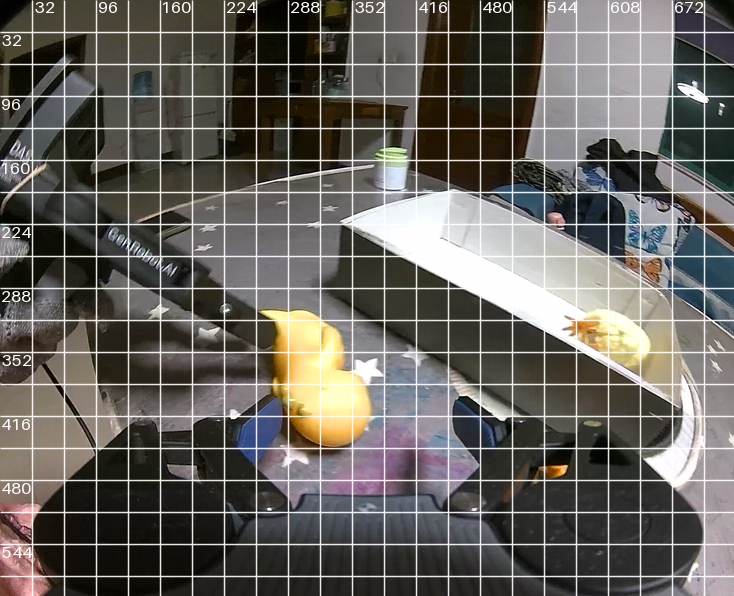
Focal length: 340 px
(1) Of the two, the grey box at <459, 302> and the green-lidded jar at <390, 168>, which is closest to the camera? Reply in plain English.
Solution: Pretty sure it's the grey box.
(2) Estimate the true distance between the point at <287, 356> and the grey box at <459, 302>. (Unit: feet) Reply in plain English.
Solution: 0.4 feet
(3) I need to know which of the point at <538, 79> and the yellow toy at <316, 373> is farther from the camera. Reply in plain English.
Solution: I'd go with the point at <538, 79>.
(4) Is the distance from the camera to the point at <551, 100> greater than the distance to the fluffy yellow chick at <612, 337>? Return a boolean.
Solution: True
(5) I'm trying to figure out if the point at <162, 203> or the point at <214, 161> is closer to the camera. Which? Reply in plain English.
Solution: The point at <162, 203> sits closer.
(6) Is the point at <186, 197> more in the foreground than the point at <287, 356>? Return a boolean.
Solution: False
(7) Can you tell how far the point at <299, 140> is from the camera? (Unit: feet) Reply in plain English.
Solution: The point at <299, 140> sits about 11.8 feet away.
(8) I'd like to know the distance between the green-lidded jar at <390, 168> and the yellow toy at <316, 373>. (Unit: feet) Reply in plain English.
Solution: It comes to 1.7 feet.
